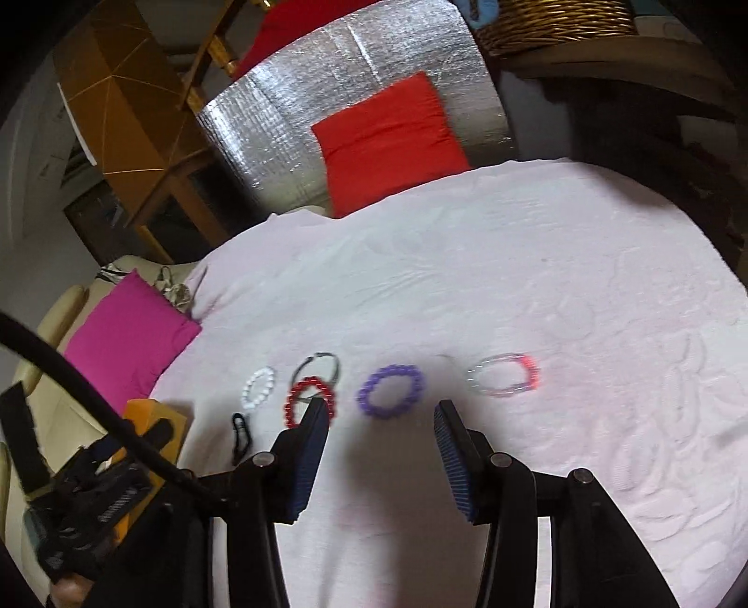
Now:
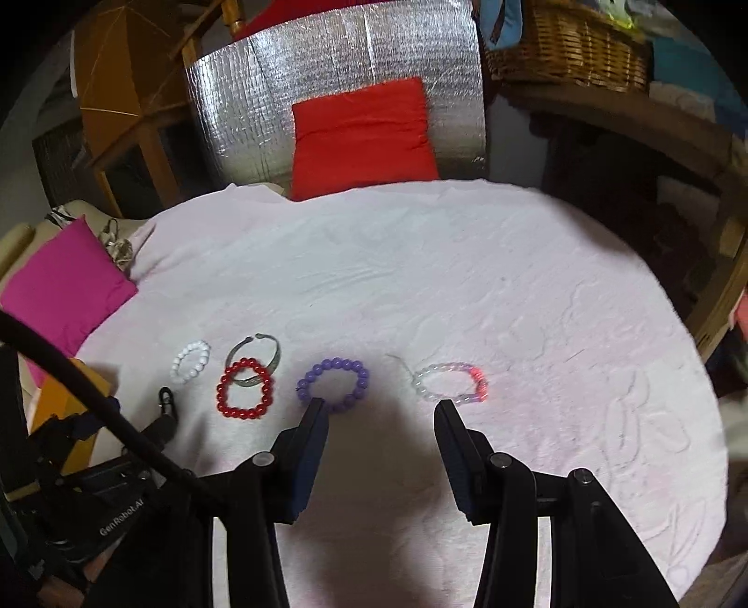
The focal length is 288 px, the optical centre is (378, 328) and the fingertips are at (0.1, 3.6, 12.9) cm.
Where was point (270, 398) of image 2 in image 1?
[334, 411]
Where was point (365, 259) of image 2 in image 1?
[410, 264]
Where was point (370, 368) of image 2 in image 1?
[424, 371]
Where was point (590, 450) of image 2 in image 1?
[647, 427]
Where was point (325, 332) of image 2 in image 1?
[379, 342]
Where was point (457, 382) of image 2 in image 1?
[509, 373]
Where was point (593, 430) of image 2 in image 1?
[649, 405]
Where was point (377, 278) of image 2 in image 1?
[423, 281]
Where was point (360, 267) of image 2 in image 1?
[406, 273]
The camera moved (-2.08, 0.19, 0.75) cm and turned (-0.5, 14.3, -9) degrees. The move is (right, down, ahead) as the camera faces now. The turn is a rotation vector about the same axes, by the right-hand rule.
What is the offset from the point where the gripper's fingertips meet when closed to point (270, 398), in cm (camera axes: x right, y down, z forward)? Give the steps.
In image 1: (334, 411)
Lens distortion: too large to triangulate
Depth by eye ≈ 22.7 cm
Right of the camera ≈ -9.2 cm
Down from the camera ≈ 5.9 cm
From the fingertips = (right, down, depth) - fingertips = (-9.2, 5.9, 22.7) - (0.1, 3.6, 12.9) = (-9.3, 2.3, 9.8) cm
Between the fingers? no
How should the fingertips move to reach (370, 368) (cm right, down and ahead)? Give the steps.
In image 1: (424, 371)
Lens distortion: small
Without the rotation = (424, 371) rotated by (0.5, -14.3, 9) degrees = (345, 369)
Shift in x = 345 - 370 = -25 px
Pixels from centre = 345 - 378 = -33 px
Depth = (focal length × move right - pixels from centre × move ahead) / shift = (288 × (-2.08) - (-33) × 0.75) / (-25) = (-599.04 - (-24.75)) / (-25) = -574.29 / (-25) = 23.0 cm
Right of the camera = (x - centre x) × depth / focal length = (370 - 378) × 23.0 / 288 = -0.6 cm
Down from the camera = (y - centre y) × depth / focal length = (368 - 328) × 23.0 / 288 = 3.2 cm
From the fingertips = (right, down, depth) - fingertips = (-0.6, 3.2, 23.0) - (0.1, 3.6, 12.9) = (-0.7, -0.4, 10.1) cm
Between the fingers? no
